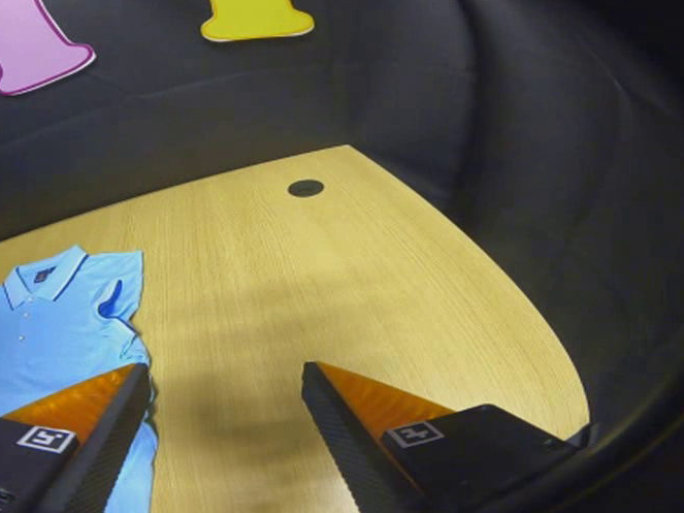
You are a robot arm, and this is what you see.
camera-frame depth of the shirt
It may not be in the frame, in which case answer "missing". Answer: 26.8 cm.
